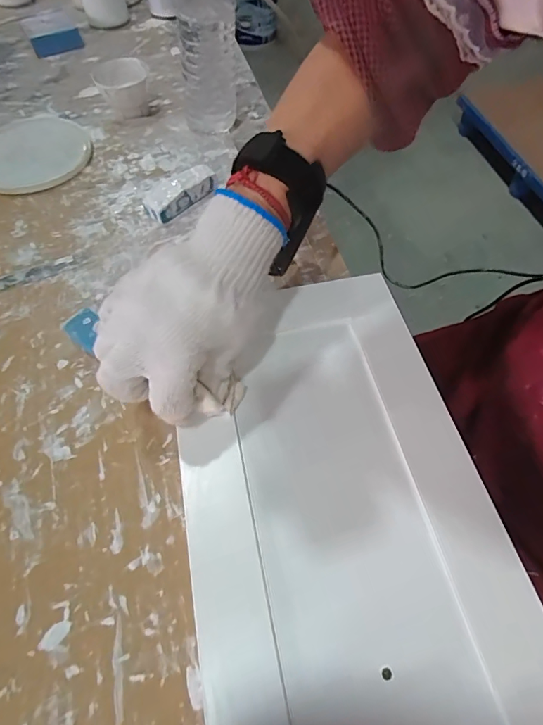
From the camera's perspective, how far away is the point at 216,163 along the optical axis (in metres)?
0.449

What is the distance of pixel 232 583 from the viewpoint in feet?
0.808

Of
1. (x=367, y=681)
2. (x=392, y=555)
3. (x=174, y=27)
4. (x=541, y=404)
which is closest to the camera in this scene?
(x=367, y=681)

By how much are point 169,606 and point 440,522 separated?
0.159 metres

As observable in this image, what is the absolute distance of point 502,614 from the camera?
23.5 cm

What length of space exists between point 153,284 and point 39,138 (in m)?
0.350

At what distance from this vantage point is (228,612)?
9.38 inches

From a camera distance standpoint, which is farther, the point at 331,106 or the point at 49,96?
the point at 49,96

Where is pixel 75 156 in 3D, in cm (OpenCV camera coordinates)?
(-21.4, -22.5, 45.5)

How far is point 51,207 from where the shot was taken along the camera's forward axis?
0.416 metres

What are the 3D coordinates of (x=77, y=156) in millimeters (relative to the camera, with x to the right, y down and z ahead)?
(-212, -225, 454)

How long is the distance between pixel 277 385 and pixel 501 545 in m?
0.159

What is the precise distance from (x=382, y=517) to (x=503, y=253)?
4.790ft

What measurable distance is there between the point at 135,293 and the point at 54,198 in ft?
0.835

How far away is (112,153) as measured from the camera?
459 millimetres

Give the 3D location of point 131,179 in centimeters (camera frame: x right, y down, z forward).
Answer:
(-14.5, -19.1, 43.6)

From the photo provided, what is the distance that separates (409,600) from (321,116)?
27.4 centimetres

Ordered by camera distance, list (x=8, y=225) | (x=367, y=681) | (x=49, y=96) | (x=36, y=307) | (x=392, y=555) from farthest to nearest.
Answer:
(x=49, y=96) > (x=8, y=225) > (x=36, y=307) > (x=392, y=555) > (x=367, y=681)

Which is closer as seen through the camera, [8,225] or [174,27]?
[8,225]

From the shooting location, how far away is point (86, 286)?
0.364 metres

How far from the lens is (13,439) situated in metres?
0.297

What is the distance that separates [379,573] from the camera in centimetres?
25.1
